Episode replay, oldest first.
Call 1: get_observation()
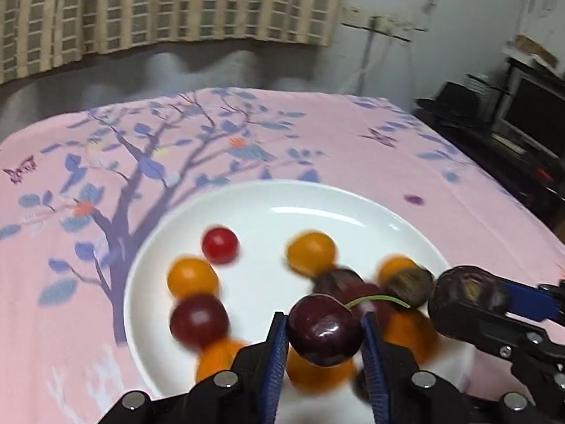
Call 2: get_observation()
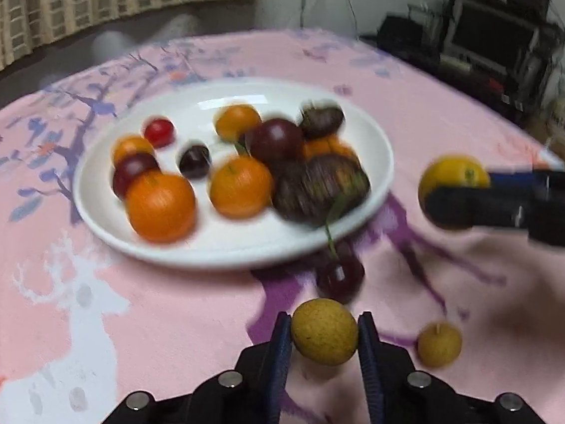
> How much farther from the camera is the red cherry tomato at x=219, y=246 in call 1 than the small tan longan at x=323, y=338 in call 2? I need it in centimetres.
13 centimetres
